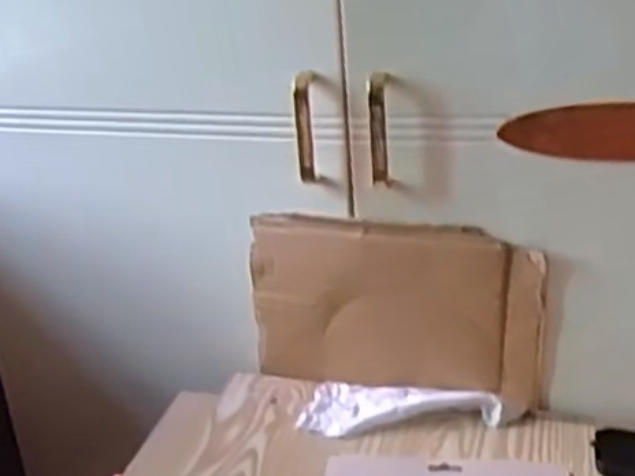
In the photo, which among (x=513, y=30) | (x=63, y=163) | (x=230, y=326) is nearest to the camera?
(x=513, y=30)

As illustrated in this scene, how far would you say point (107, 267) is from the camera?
114.6 cm

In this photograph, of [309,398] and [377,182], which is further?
[309,398]

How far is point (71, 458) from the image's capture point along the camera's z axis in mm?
1141

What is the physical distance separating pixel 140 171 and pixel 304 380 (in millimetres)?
389

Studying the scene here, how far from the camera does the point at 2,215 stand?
1.07 m

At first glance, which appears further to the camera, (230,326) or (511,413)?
(230,326)

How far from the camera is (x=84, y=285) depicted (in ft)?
3.72

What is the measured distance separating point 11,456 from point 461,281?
0.71m

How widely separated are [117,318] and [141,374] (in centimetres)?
8.3

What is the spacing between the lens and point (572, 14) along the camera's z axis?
2.480ft

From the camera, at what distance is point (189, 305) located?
1193 millimetres

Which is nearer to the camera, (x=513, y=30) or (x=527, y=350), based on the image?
(x=513, y=30)

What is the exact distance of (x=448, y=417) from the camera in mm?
858

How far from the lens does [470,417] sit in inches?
33.66

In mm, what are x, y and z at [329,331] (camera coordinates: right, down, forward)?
(12, 94, 897)

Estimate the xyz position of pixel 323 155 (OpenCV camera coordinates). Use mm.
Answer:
(6, -76, 817)

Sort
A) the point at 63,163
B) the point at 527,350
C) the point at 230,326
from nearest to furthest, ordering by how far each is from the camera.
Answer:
the point at 527,350 → the point at 63,163 → the point at 230,326

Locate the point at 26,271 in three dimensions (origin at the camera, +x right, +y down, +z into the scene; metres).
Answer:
(-0.358, 0.041, 1.094)

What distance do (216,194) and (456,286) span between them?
0.45 m

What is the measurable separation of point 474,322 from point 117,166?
1.716 feet

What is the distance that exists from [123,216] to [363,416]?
458 mm

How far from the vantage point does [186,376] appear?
1.20m
